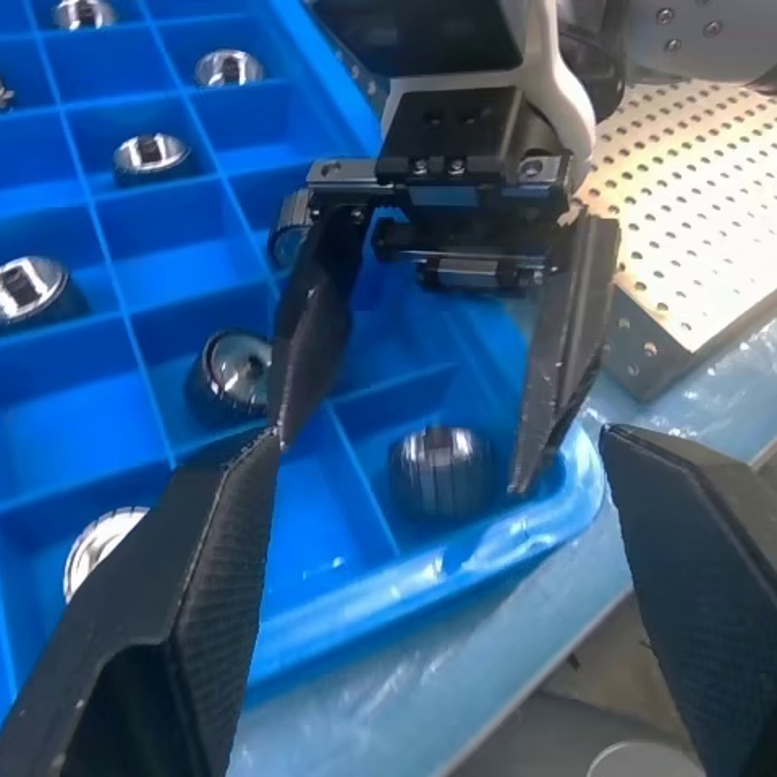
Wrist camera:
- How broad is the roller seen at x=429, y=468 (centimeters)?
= 3.3
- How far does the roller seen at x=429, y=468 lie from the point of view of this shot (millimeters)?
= 203
